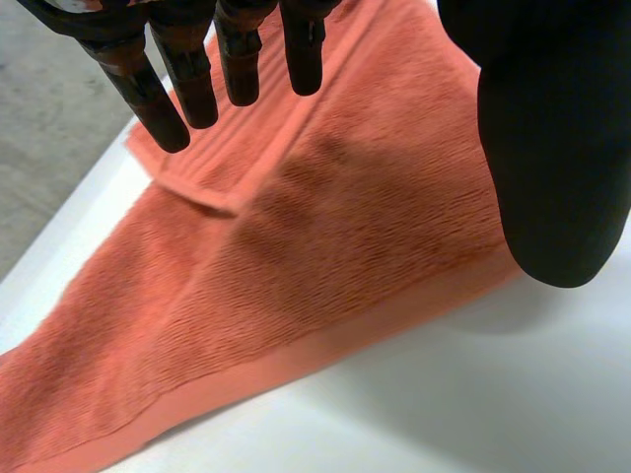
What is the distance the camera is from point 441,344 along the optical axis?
0.458 ft

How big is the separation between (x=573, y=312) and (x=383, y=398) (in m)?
0.071

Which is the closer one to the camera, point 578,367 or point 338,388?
point 578,367

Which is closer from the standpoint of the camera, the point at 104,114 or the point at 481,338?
the point at 481,338

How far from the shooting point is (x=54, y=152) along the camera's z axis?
595mm

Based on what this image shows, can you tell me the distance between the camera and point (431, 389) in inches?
5.21

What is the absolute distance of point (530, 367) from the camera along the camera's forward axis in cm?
12.1

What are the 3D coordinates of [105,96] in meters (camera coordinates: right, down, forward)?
(-0.351, -0.240, 0.640)

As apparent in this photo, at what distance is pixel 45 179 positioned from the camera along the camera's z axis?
1.937 ft

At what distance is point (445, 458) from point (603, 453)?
4.1 centimetres

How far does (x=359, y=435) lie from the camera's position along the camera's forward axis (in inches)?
5.52

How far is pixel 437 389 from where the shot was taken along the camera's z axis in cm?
13.1

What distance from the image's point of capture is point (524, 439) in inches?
4.29

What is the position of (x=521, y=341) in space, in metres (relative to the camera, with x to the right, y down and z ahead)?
(0.068, 0.034, 0.127)

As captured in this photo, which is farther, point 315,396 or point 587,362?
point 315,396

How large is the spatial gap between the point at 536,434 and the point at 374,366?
58mm

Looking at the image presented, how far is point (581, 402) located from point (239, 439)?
0.129 meters

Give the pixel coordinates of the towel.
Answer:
(325, 247)
